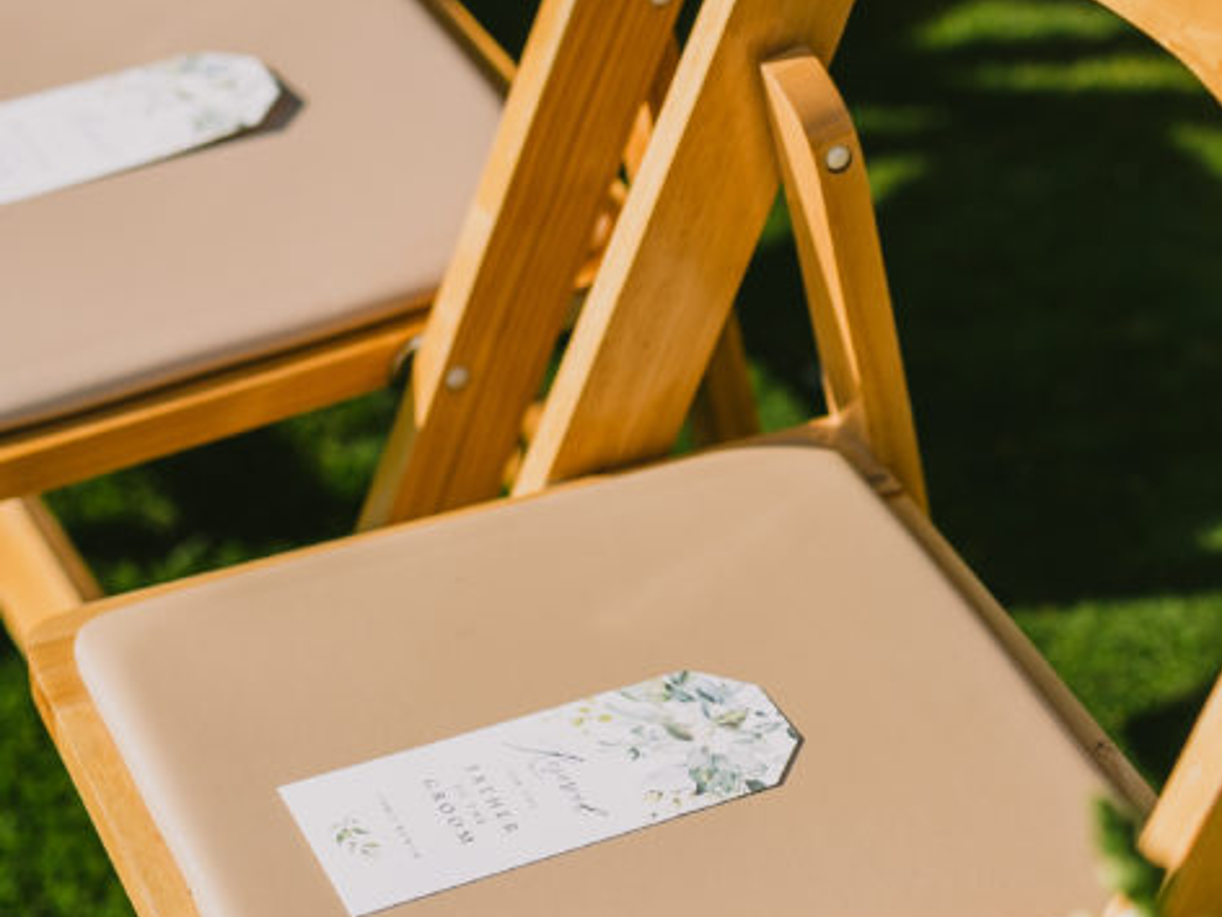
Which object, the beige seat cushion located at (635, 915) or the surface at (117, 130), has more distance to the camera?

The surface at (117, 130).

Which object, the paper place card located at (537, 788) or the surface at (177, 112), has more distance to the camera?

The surface at (177, 112).

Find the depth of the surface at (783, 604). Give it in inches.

65.2 in.

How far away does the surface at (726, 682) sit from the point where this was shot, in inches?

63.5 in.

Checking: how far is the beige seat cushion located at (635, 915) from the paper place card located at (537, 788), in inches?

3.0 in.

